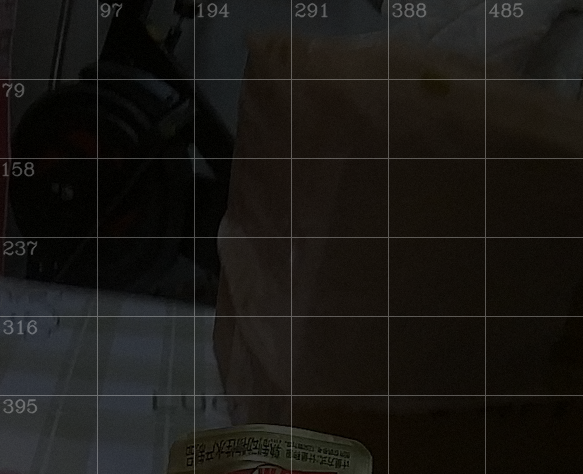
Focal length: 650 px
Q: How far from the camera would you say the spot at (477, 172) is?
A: about 23.0 cm
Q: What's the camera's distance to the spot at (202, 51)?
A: about 150.1 cm
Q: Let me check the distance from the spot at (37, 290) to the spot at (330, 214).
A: about 36.2 cm
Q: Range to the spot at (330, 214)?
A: about 23.2 cm
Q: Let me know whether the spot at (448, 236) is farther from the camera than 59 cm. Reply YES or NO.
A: NO
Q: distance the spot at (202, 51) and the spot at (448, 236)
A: about 136.5 cm
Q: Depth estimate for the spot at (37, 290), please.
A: about 51.2 cm
